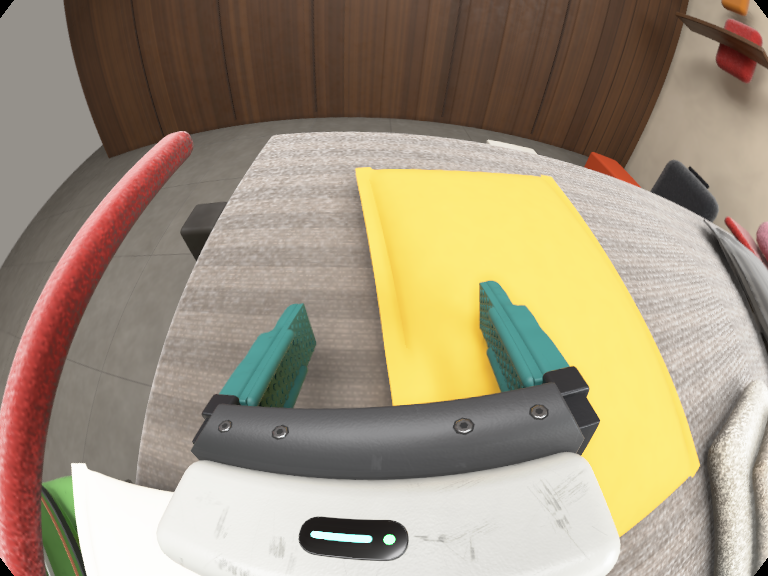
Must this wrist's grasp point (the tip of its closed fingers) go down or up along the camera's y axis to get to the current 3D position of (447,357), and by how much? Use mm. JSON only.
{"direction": "down", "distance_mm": 25}

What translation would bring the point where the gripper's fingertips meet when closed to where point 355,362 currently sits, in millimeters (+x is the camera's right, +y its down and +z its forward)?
(-23, 33, 24)

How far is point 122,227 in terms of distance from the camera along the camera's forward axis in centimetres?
22.3

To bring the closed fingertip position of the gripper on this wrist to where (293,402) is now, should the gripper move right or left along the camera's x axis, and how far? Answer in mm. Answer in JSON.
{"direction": "left", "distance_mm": 45}

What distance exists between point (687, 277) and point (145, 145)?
3.028 metres

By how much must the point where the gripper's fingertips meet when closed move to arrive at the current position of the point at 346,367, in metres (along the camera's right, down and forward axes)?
(-0.029, 0.036, 0.022)

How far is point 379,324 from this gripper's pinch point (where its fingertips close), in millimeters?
44

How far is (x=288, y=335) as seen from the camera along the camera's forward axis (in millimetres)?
124

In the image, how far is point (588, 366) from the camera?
0.449 ft

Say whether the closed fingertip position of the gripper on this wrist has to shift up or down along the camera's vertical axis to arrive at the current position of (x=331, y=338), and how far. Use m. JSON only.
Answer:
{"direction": "down", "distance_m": 0.019}

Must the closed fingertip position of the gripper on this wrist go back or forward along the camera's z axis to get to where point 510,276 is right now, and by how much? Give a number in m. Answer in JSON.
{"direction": "forward", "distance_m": 0.024}

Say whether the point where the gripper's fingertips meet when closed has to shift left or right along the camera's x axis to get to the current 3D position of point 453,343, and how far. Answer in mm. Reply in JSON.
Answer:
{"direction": "right", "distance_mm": 35}

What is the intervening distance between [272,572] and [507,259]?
7.94 inches

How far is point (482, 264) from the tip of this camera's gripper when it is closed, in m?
0.076

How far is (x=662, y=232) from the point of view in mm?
321

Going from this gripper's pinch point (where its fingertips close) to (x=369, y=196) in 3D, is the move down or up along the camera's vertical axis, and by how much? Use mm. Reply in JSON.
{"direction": "up", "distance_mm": 101}

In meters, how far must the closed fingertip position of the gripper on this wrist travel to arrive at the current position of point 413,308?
0.029

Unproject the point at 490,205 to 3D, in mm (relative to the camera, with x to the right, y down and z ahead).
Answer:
(92, -71, 224)

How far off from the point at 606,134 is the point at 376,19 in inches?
76.30

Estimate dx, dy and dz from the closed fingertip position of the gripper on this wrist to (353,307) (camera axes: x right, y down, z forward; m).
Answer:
(-0.027, -0.001, 0.049)
